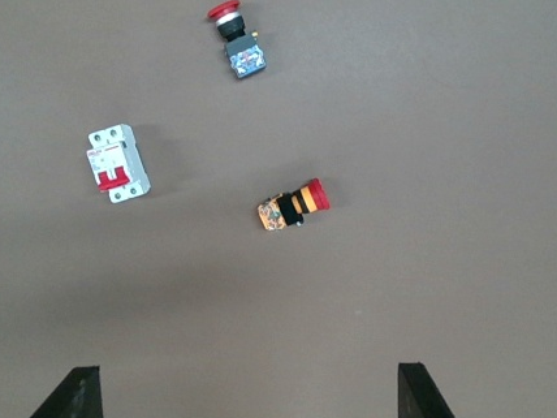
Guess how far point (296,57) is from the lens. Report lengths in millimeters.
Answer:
Maybe 555 millimeters.
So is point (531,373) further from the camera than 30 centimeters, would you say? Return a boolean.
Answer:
true
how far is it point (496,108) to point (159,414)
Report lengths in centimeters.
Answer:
roughly 54.5 centimeters
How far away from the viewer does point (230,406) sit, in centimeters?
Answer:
I'd estimate 63.0 centimeters.
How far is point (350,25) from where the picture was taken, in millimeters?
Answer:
Estimated at 551 millimeters.
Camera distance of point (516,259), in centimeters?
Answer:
I'd say 60.8 centimeters.
